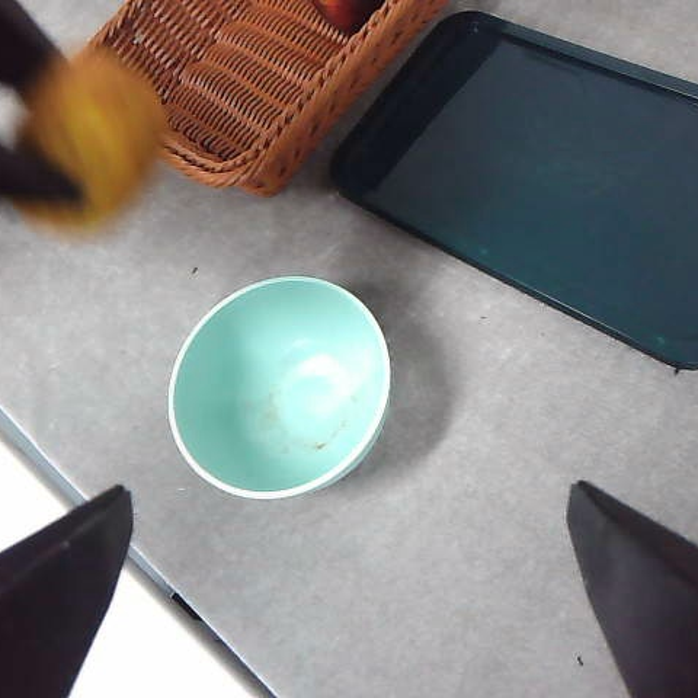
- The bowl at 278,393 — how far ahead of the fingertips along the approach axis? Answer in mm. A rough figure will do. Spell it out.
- Two hundred fifty-two millimetres
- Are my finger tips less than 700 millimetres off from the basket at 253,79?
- Yes
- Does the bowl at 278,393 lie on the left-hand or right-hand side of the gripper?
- Left
